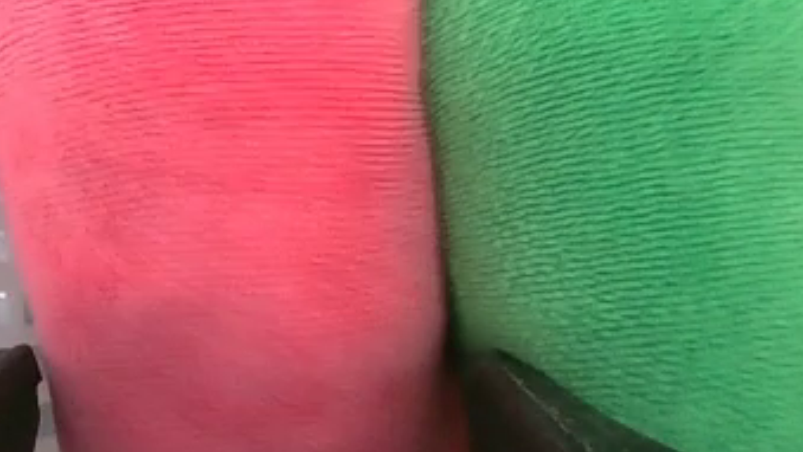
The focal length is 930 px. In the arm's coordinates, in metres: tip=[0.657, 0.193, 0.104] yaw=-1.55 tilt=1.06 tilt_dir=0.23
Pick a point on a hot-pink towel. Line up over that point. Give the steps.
Hot-pink towel: at (197, 76)
Where the gripper would land: (250, 367)
Error right in the image: about 0.008 m (measured in the arm's xy plane; from this camera angle, the point appears left of the landing spot)
Error up in the image: about 0.036 m
Image right, in the arm's axes = (cos(yaw), sin(yaw)) = (cos(-1.55), sin(-1.55)) = (0.021, -1.000)
Image up, in the arm's axes = (-sin(yaw), cos(yaw)) = (1.000, 0.021)
Move = error right * image right + error up * image up = 0.008 * (0.021, -1.000) + 0.036 * (1.000, 0.021) = (0.036, -0.007) m
New position = tip + move = (0.657, 0.193) + (0.036, -0.007) = (0.693, 0.186) m
Distance to move = sqrt(0.036^2 + (-0.007)^2) = 0.037 m
Lined up before the move (within 0.02 m)? 0.037 >= 0.02, so no
